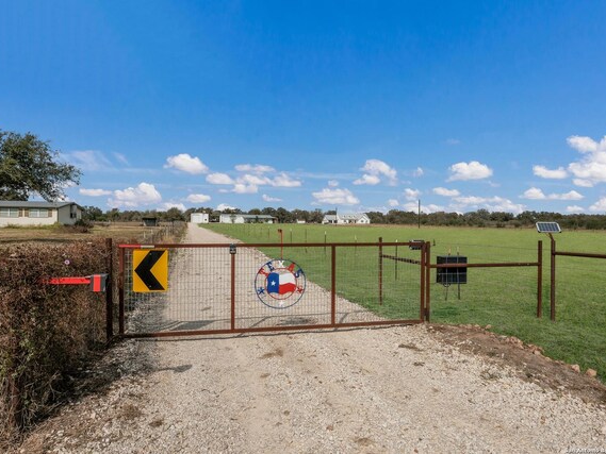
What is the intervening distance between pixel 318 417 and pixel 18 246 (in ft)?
12.4

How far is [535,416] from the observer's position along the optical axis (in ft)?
12.4

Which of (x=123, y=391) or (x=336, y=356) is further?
(x=336, y=356)

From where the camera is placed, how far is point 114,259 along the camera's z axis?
682 cm

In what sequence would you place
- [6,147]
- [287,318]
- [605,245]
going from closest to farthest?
1. [287,318]
2. [6,147]
3. [605,245]

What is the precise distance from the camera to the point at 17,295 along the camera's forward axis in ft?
11.8

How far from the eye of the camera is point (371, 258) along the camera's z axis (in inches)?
797

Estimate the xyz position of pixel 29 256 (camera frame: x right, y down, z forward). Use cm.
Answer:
(-280, 31, 404)

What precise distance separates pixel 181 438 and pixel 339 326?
3842 millimetres

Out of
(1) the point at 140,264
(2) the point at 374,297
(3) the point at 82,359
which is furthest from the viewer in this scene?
(2) the point at 374,297

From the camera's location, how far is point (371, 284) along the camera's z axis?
1213cm

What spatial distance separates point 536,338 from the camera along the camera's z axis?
6.37 m

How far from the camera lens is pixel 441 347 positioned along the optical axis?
5874 mm

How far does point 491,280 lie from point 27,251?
1341 centimetres

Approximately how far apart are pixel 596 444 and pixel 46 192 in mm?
33956

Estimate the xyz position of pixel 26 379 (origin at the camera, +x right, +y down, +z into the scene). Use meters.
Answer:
(-2.47, 1.36, 3.52)

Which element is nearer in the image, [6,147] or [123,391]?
[123,391]

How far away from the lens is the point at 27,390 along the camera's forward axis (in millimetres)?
3529

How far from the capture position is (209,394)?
4.28m

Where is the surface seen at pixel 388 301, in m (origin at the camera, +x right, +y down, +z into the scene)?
(2.12, 1.85, 9.48)

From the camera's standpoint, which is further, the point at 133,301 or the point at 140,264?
the point at 133,301

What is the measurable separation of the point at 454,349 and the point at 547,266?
48.9ft

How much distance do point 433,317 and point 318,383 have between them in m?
4.21
